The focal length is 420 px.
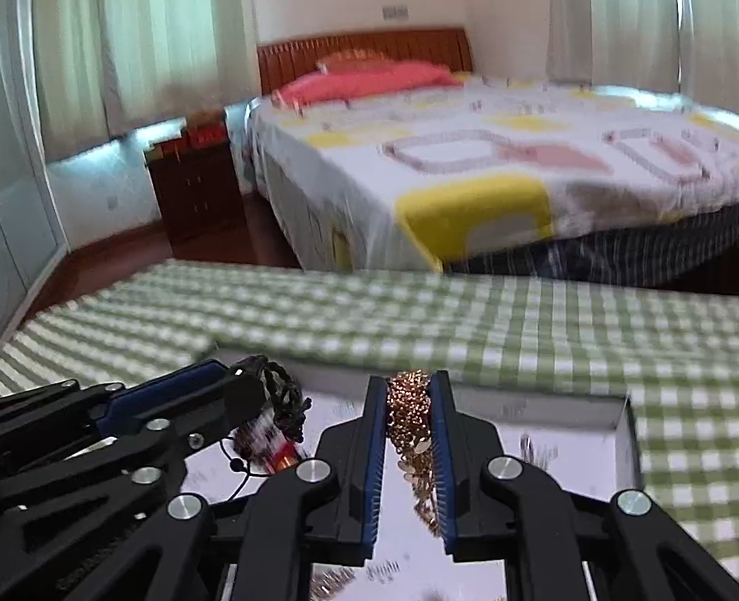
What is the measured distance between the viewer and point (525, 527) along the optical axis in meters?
0.06

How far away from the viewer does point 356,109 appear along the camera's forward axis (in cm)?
148.0

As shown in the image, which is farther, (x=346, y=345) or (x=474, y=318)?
(x=474, y=318)

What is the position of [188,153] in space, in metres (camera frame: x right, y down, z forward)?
(-0.924, -0.723, 1.885)

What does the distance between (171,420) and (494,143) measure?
0.74 m

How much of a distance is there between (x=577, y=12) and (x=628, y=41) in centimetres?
35.2

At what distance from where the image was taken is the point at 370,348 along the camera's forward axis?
363 mm

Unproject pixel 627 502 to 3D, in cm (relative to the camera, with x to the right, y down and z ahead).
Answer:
(4.8, 3.9, 6.2)

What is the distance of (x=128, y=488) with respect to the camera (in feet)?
0.26

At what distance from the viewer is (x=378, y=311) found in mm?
437

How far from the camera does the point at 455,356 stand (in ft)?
1.08

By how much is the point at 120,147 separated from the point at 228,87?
0.73 m

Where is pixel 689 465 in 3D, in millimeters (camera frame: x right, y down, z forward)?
(212, 115, 206)

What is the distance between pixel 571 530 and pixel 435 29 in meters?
2.93

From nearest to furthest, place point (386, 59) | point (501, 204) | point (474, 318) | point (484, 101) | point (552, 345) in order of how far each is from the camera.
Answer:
1. point (552, 345)
2. point (474, 318)
3. point (501, 204)
4. point (484, 101)
5. point (386, 59)

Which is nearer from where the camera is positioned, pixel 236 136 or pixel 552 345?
pixel 552 345

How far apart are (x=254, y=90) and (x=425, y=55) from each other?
1.13 meters

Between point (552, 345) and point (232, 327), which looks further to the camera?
point (232, 327)

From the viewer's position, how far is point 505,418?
27.5 cm

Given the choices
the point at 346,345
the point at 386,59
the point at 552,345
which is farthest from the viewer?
the point at 386,59

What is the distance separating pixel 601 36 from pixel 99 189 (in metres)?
2.76

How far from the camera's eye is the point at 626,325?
370 mm

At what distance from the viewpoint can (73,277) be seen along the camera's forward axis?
1954mm
